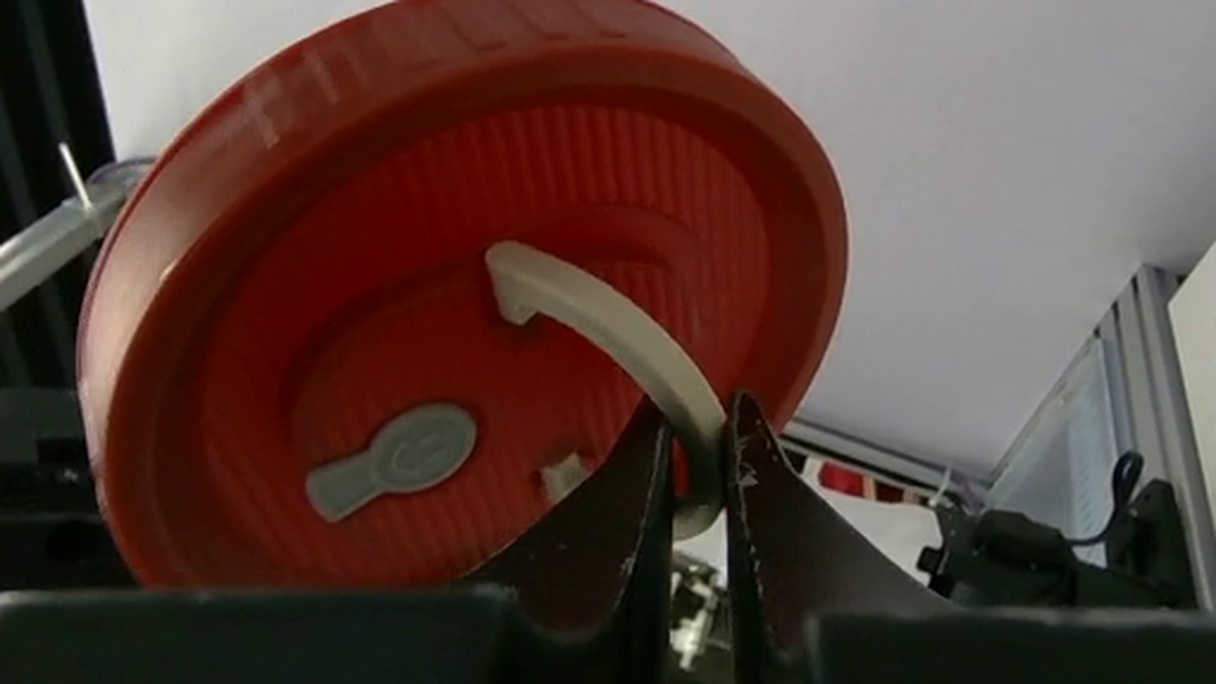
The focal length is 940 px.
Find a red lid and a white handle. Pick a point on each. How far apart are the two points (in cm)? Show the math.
Red lid: at (289, 291), depth ≈ 11.6 cm
White handle: at (532, 280), depth ≈ 12.3 cm
Difference across the image ≈ 2.9 cm
Depth difference = 12.3 − 11.6 = 0.7 cm
Total distance = √(difference across the image² + depth difference²) = √(2.9² + 0.7²) = 3.0 cm
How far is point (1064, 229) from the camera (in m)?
0.727
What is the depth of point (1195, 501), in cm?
53.9
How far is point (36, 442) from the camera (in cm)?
28.9
